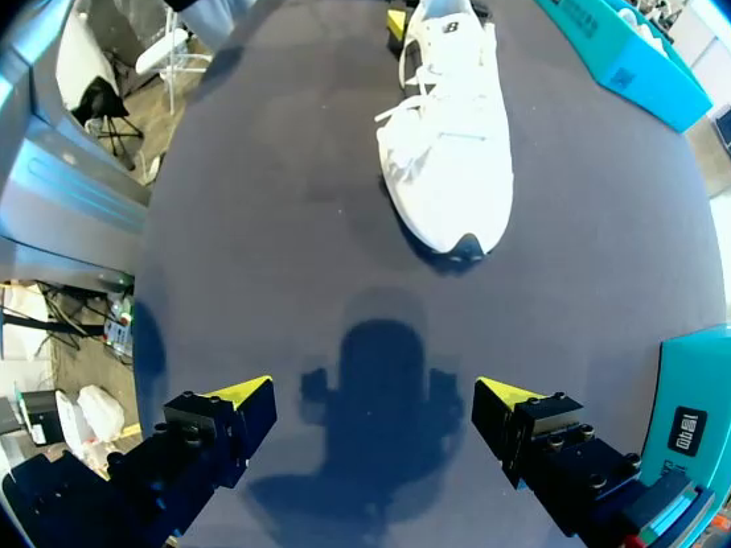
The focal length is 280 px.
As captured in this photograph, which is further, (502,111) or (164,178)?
(164,178)

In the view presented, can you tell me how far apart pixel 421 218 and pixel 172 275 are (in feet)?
0.83

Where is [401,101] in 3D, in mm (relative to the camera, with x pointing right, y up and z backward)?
(37, 188, -257)

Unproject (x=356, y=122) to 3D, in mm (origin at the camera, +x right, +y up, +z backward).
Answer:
(-11, 157, -257)

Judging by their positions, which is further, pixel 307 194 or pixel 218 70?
pixel 218 70

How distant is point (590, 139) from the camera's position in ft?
0.77

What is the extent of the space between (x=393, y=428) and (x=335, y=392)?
0.189 feet

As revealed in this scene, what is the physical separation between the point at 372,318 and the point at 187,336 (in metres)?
0.19

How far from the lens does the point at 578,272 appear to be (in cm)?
21.2

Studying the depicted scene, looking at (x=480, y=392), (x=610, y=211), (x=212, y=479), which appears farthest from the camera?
(x=610, y=211)

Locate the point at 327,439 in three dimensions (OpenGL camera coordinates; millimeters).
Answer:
(-34, -142, -207)

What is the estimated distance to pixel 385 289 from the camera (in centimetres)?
22.5

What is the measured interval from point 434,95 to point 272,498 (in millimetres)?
378

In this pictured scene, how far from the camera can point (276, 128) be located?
26.4 cm

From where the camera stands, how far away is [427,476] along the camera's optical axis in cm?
19.4

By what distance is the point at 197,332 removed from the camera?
0.23 meters

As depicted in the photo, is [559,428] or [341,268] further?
[341,268]

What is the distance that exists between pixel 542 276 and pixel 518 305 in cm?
3.8

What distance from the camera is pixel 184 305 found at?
0.24 metres

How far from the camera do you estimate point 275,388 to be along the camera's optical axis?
0.716 feet

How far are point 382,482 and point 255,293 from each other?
20.5 cm

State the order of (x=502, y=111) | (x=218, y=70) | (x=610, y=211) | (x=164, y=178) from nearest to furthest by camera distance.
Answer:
1. (x=502, y=111)
2. (x=610, y=211)
3. (x=164, y=178)
4. (x=218, y=70)

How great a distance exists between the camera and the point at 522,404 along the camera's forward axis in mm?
68
